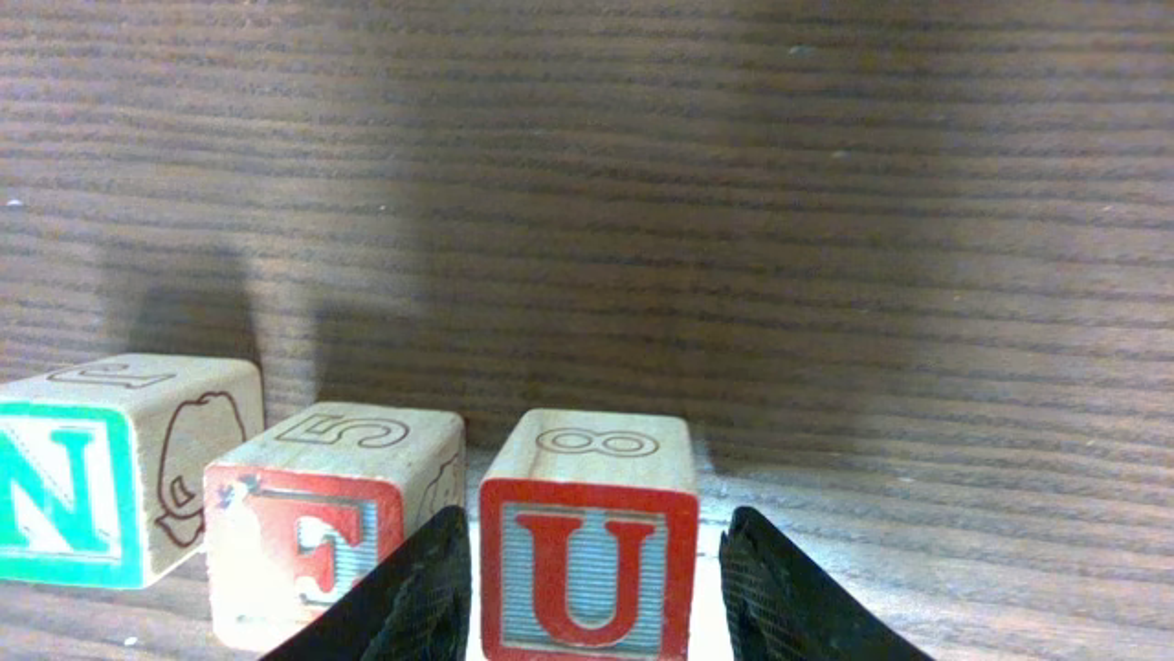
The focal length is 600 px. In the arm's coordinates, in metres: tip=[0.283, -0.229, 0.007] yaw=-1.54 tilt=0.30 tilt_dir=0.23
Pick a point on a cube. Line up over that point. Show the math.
Cube: pixel (323, 492)
Spot straight below the gripper: (585, 541)
Gap right in the image ~ -0.037 m
Gap up in the image ~ 0.012 m
Image right, in the arm's axes = (cos(yaw), sin(yaw)) = (cos(-1.54), sin(-1.54)) = (0.031, -1.000)
Image up, in the arm's axes = (-sin(yaw), cos(yaw)) = (1.000, 0.031)
Move = gap right * image right + gap up * image up = -0.037 * (0.031, -1.000) + 0.012 * (1.000, 0.031) = (0.011, 0.037) m
Target = tip + move = (0.283, -0.229) + (0.011, 0.037) = (0.294, -0.192) m
Length of the move = sqrt(0.011**2 + 0.037**2) = 0.039 m
Lined up already (within 0.02 m)? 0.039 >= 0.02, so no
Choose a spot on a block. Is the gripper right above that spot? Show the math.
Block: pixel (589, 494)
Spot straight below the gripper: (585, 541)
Gap right in the image ~ 0.001 m
Gap up in the image ~ 0.014 m
Image right, in the arm's axes = (cos(yaw), sin(yaw)) = (cos(-1.54), sin(-1.54)) = (0.031, -1.000)
Image up, in the arm's axes = (-sin(yaw), cos(yaw)) = (1.000, 0.031)
Move = gap right * image right + gap up * image up = 0.001 * (0.031, -1.000) + 0.014 * (1.000, 0.031) = (0.014, -0.001) m
Target = tip + move = (0.283, -0.229) + (0.014, -0.001) = (0.297, -0.230) m
Length of the move = sqrt(0.014**2 + (-0.001)**2) = 0.014 m
Lined up (within 0.02 m)? 0.014 < 0.02, so yes
